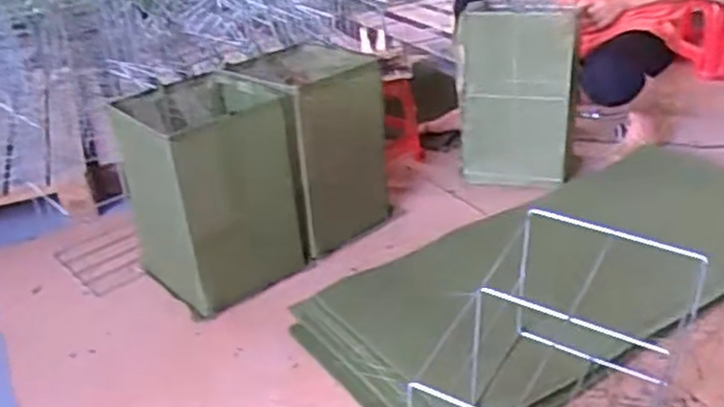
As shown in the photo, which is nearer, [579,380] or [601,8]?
[579,380]

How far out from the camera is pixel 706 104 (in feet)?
8.19

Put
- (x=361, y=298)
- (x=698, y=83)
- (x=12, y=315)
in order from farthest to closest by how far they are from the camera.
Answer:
(x=698, y=83), (x=12, y=315), (x=361, y=298)

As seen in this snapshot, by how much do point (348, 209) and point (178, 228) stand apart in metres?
0.42

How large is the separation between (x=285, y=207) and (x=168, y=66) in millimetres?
1251

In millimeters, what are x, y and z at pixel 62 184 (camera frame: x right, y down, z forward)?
(-830, -52, 2015)

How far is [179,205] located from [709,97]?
1.91 meters

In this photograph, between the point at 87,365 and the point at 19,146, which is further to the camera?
the point at 19,146

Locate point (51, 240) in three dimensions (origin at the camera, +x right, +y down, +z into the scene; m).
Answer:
(-0.803, 0.096, 1.876)

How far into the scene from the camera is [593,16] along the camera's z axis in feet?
6.27

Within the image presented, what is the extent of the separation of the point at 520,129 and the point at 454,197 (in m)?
0.25

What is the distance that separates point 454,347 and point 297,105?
688 mm

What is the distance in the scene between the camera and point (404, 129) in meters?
2.13

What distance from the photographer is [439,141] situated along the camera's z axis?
2160 mm

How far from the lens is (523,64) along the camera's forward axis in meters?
1.77

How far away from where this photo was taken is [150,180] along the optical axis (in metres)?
1.51

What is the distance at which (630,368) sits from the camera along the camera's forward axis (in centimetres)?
127.0

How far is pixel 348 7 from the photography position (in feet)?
9.36

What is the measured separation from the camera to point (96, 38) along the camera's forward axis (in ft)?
8.72

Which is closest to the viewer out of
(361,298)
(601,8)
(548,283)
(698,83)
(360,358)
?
(548,283)

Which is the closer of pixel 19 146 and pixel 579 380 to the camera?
pixel 579 380

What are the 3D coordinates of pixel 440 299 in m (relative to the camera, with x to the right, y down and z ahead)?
(0.161, 0.197, 1.494)

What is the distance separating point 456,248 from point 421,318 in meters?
0.16
